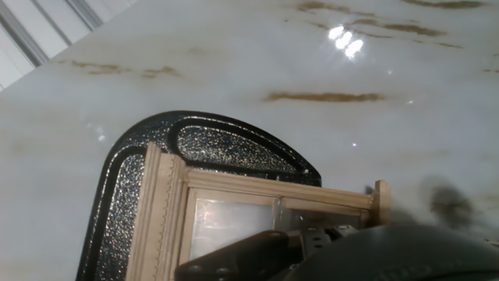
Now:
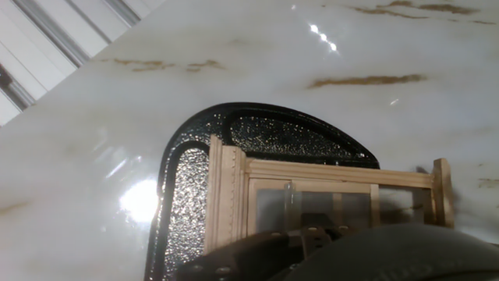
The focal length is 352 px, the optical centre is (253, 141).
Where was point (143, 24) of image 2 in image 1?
[105, 28]
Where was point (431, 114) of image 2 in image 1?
[386, 134]
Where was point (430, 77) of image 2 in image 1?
[389, 98]
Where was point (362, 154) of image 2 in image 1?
[306, 170]
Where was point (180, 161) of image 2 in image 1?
[122, 167]
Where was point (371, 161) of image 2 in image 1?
[314, 177]
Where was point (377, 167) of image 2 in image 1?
[319, 184]
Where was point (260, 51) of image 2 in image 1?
[217, 61]
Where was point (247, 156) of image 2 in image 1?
[187, 165]
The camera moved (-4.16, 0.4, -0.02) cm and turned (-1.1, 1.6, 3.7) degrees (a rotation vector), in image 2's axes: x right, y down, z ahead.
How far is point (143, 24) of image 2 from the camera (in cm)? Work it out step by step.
Same point in image 1: (105, 28)
Lens distortion: small
With the camera's turn undone = (105, 28) rotated by (1.1, -1.6, -3.7) degrees = (85, 29)
Disparity in x = 85 - 143 = -58 px
Pixels from centre = 85 - 253 = -168 px
Depth = (focal length · move right - pixels from centre · move ahead) / disparity = (352 · (-4.16) - (-168) · (-0.02)) / (-58) = (-1464.32 - 3.36) / (-58) = -1467.68 / (-58) = 25.3 cm
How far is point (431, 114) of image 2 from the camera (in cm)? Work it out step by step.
Same point in image 1: (386, 134)
Lens distortion: small
With the camera's turn undone = (386, 134) rotated by (1.1, -1.6, -3.7) degrees = (374, 119)
Disparity in x = 374 - 431 = -57 px
Pixels from centre = 374 - 253 = 121 px
Depth = (focal length · move right - pixels from centre · move ahead) / disparity = (352 · (-4.16) - 121 · (-0.02)) / (-57) = (-1464.32 - (-2.42)) / (-57) = -1461.9 / (-57) = 25.6 cm
